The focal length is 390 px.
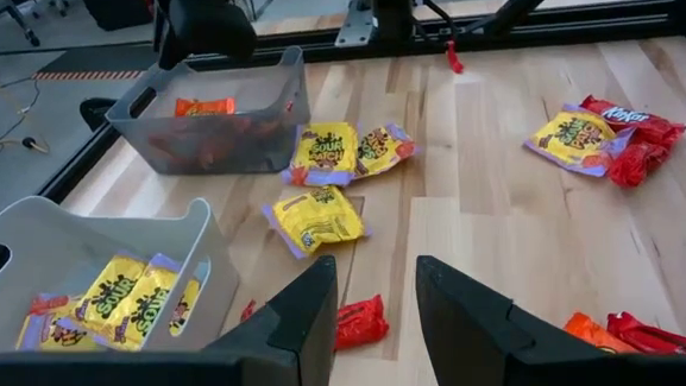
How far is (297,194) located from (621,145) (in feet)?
0.99

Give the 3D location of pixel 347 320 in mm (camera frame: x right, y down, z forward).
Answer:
(3, 90, 268)

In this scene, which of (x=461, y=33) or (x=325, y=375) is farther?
(x=461, y=33)

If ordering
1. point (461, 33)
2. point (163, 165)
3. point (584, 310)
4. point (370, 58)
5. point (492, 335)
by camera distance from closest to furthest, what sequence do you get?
point (492, 335) < point (584, 310) < point (163, 165) < point (461, 33) < point (370, 58)

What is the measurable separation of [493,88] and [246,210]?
1.058 ft

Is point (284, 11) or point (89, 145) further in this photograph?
point (284, 11)

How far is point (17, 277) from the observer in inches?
12.47

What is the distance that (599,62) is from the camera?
1.529 feet

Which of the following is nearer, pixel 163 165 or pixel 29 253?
pixel 29 253

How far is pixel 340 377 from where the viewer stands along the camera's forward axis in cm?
25.6

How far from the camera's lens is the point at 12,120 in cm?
261.2

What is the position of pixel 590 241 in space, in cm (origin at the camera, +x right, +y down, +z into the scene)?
(19.2, 3.8, 29.7)

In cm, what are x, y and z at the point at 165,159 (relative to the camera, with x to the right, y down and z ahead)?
(-19.7, -3.7, 42.7)

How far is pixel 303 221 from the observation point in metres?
0.34

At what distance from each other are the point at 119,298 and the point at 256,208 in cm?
14.1

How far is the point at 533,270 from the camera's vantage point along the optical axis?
288 mm

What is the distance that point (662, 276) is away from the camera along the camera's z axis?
268 mm

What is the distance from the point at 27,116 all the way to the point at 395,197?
3.18 meters

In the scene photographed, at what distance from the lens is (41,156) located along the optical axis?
2.22 m

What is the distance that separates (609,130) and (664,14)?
258mm

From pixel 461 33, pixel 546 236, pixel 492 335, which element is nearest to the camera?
pixel 492 335

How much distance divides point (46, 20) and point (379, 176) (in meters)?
5.23

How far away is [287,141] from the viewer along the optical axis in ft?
1.33
